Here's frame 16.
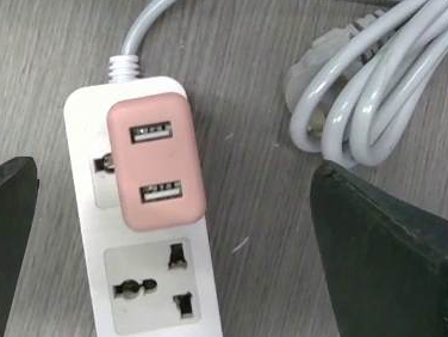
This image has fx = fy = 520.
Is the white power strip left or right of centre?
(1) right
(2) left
(2)
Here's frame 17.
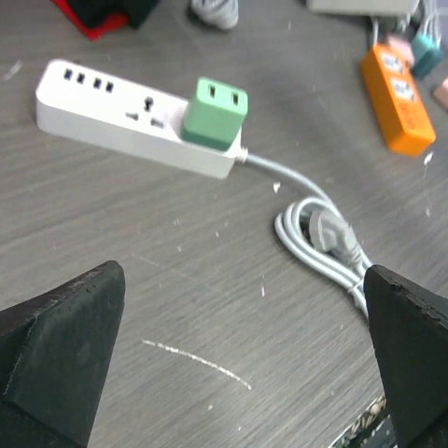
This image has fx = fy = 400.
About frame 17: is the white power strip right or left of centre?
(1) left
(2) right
(1)
